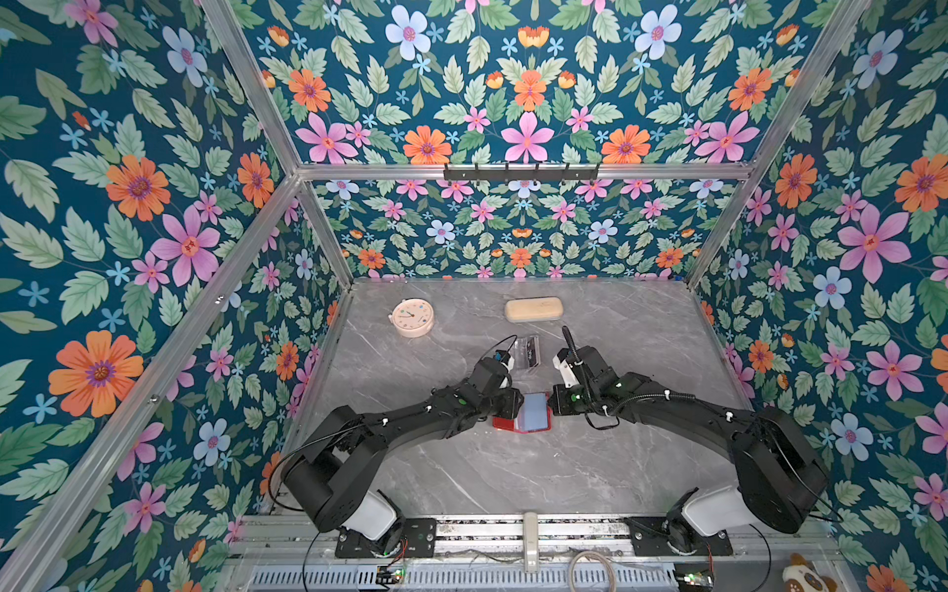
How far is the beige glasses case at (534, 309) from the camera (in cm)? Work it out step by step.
Real span ≈ 18.0 cm
Edges: (504, 309), (564, 309)
Span in pixels = 564 − 504 = 60 px
Focal length ≈ 360 px
Distance from the camera = focal length × real span / span in pixels = 360 × 18.0 / 60 = 108.0 cm
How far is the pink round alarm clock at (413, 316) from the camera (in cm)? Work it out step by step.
Real span ≈ 13.3 cm
Edges: (398, 331), (428, 301)
Span in pixels = √((428 − 398)² + (331 − 301)²) = 42 px
Distance from the camera = focal length × real span / span in pixels = 360 × 13.3 / 42 = 114.0 cm
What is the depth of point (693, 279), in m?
1.24
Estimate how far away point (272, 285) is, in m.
0.90
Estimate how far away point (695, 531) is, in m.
0.64
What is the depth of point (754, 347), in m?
0.99
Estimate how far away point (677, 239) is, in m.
1.14
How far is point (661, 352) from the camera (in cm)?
105.5
